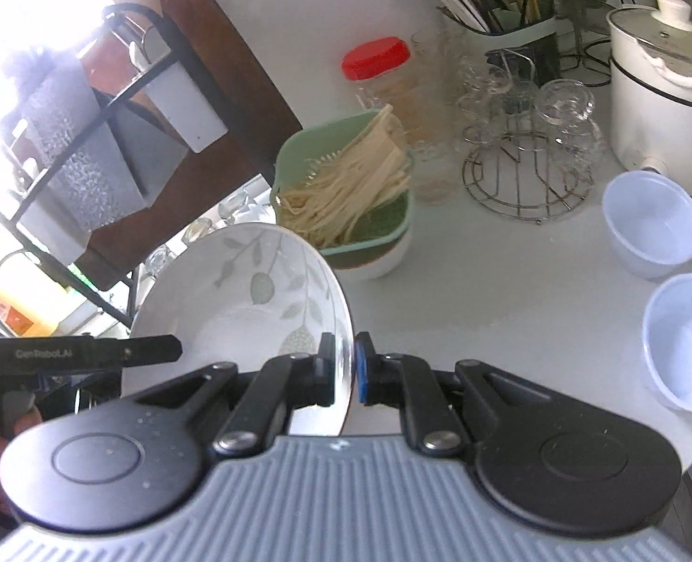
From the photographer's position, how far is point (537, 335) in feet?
0.892

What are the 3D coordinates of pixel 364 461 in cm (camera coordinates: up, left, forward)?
(-3.0, -0.3, 5.2)

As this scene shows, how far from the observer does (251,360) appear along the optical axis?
19.5 cm

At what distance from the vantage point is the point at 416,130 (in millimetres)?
367

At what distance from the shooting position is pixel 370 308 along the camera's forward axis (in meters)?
0.358

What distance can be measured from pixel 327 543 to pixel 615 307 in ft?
1.080

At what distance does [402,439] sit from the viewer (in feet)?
0.188

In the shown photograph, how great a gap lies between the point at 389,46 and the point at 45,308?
2.735 feet

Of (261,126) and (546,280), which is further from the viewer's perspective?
(261,126)

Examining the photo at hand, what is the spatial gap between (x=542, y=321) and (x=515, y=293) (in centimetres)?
4.0

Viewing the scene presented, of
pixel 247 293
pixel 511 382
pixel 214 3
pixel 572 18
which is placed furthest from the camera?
pixel 572 18

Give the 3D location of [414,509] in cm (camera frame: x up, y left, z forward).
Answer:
(-3.3, -1.0, 4.1)

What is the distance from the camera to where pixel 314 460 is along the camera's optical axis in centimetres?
5.2

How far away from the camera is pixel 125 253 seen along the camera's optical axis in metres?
0.415

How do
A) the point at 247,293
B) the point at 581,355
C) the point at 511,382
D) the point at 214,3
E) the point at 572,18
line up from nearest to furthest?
the point at 511,382, the point at 247,293, the point at 581,355, the point at 214,3, the point at 572,18

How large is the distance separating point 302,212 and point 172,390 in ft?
0.870

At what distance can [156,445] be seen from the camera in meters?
0.050

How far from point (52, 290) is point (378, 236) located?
30.41 inches

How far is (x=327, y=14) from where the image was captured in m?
0.355

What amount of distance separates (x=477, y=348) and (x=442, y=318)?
4.7cm

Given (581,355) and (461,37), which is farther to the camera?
(461,37)

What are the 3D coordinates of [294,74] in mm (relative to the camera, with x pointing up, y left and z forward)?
(280, 70, 406)

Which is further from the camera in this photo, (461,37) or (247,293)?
(461,37)
